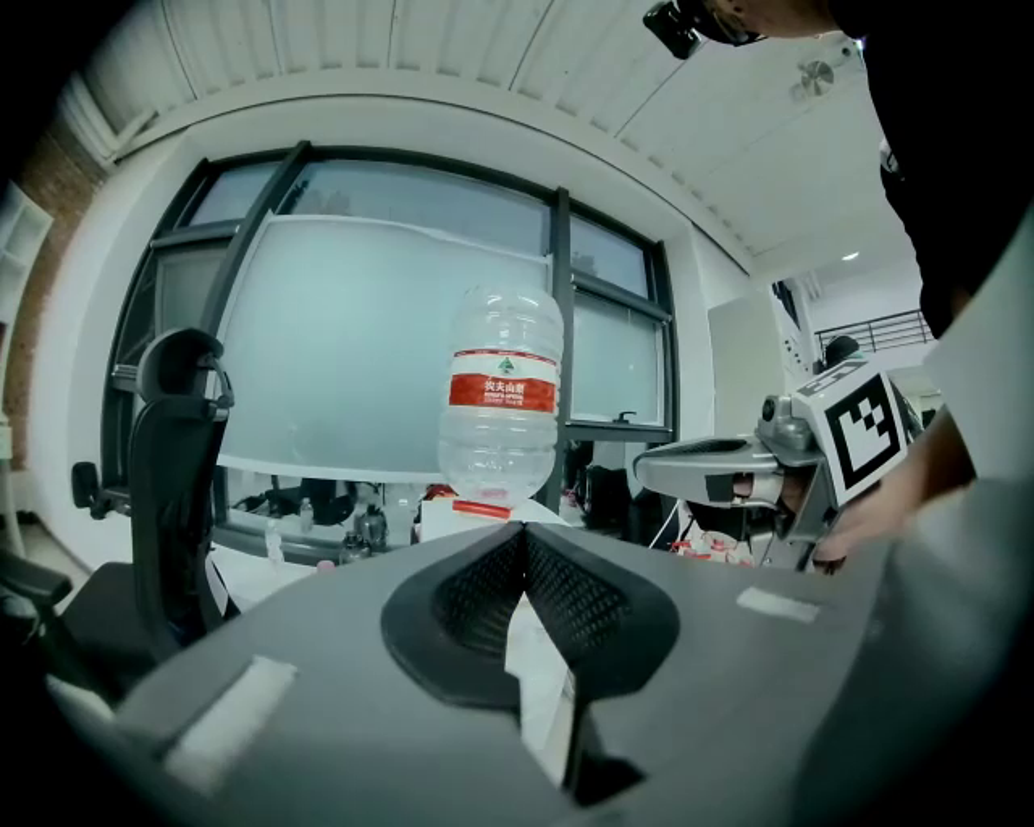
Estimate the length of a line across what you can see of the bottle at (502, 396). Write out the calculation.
Real size: about 19.4 cm
Opposite edges: (448, 393), (558, 400)
Size in the image = sqrt((558 - 448)^2 + (400 - 393)^2) = 110 px
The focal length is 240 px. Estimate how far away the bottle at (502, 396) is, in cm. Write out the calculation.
Depth = focal length * real size / size in the image = 240 * 19.4 / 110 = 42.3 cm
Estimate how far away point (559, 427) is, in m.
1.114
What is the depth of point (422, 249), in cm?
98.3
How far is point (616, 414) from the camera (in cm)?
130.9
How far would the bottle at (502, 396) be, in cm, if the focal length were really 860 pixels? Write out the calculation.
Depth = focal length * real size / size in the image = 860 * 19.4 / 110 = 151.7 cm
